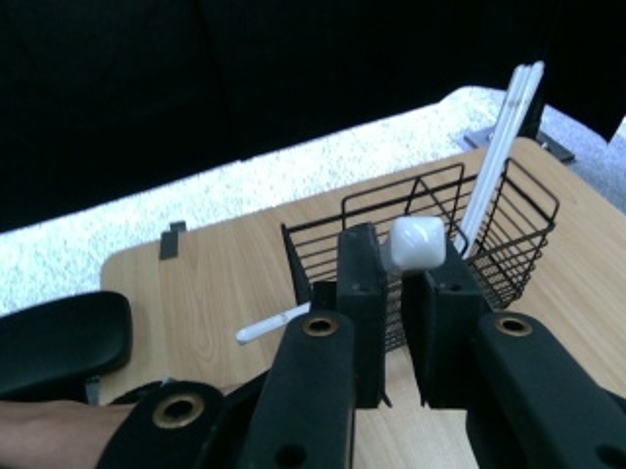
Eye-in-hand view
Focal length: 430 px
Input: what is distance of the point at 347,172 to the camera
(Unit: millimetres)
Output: 1577 millimetres, roughly.
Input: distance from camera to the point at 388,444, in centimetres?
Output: Roughly 33.9 centimetres from the viewpoint.
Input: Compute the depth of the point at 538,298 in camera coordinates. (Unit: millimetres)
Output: 415 millimetres.
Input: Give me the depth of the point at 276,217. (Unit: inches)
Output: Estimated at 21.1 inches.
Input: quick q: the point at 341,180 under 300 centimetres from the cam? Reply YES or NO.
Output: YES.
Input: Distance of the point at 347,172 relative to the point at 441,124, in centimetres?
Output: That's roughly 50.0 centimetres.
